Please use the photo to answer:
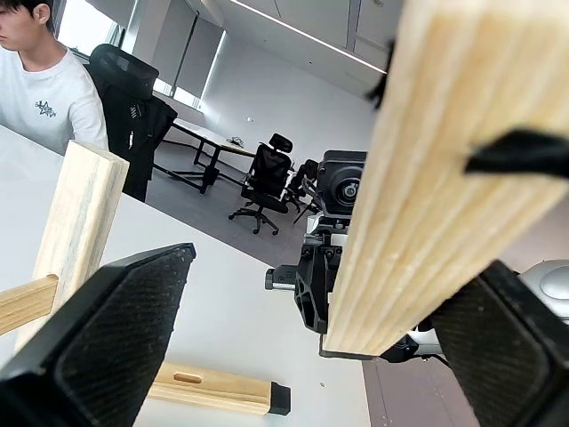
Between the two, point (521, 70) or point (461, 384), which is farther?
point (461, 384)

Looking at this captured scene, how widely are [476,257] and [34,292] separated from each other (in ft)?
0.793

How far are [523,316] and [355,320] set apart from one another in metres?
0.042

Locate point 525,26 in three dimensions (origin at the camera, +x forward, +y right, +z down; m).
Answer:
(0.031, 0.027, -0.024)

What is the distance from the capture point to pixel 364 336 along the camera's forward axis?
92mm

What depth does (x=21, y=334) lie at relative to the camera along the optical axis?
0.193 meters

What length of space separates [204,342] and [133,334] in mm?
361

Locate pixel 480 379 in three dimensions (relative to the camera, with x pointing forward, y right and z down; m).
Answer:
(0.061, 0.042, 0.033)

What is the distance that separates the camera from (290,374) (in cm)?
40.6

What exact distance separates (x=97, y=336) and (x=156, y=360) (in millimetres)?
25

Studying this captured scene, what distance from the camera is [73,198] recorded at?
0.186m

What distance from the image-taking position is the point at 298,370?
424mm

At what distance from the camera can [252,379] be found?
1.139ft

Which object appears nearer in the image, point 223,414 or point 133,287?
point 133,287

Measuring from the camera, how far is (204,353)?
0.371 m

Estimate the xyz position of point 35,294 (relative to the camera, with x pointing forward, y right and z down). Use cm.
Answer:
(17.6, -17.0, 4.2)

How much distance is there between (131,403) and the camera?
0.062 metres

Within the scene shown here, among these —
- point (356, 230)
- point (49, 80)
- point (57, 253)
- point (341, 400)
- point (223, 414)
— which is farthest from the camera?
point (49, 80)

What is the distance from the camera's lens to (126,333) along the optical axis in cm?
6.2

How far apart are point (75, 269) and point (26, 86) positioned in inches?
41.45

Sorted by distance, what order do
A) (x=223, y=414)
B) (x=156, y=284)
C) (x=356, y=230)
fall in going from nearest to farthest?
1. (x=356, y=230)
2. (x=156, y=284)
3. (x=223, y=414)

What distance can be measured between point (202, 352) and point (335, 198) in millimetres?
316
